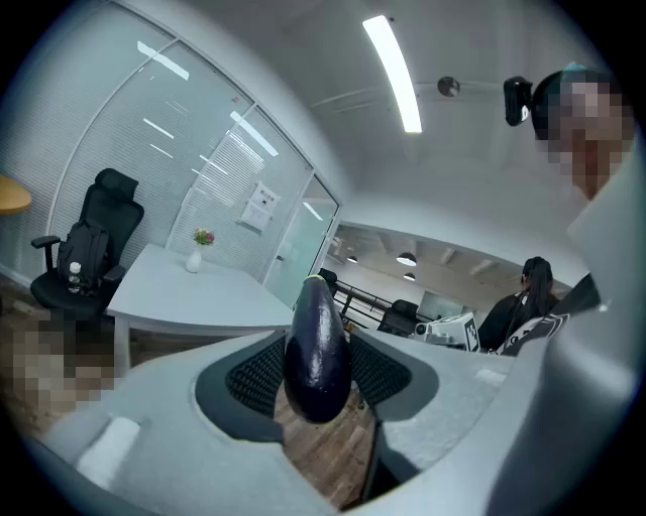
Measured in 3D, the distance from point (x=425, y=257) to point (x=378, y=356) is 22.2 ft.
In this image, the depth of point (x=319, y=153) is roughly 6.8 ft.
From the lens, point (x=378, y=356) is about 0.2 ft away.
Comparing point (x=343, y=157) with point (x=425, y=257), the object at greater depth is point (x=425, y=257).
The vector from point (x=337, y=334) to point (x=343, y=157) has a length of 10.1 ft.
